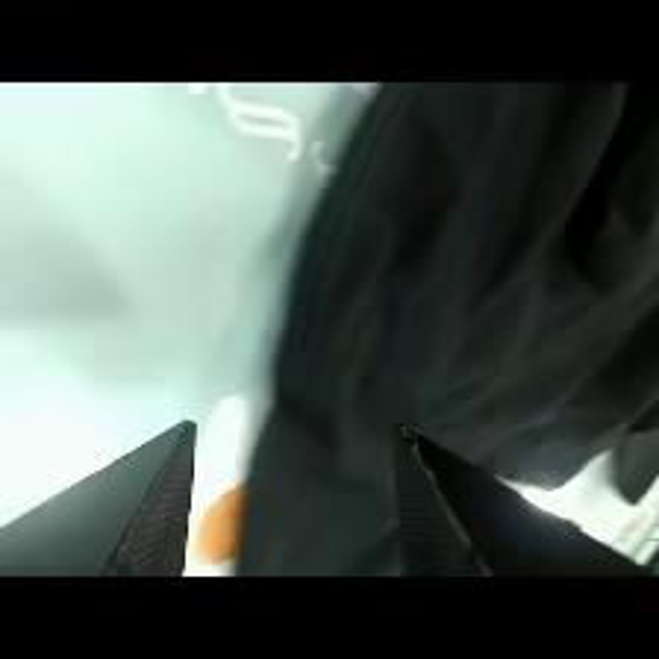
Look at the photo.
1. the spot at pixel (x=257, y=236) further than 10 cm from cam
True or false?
True.
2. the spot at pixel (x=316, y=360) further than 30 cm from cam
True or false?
False.
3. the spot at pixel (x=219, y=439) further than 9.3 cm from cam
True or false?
True.
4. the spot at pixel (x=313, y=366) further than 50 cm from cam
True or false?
False.
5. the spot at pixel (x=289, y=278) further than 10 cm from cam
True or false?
True.
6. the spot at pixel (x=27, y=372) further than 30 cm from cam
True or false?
False.
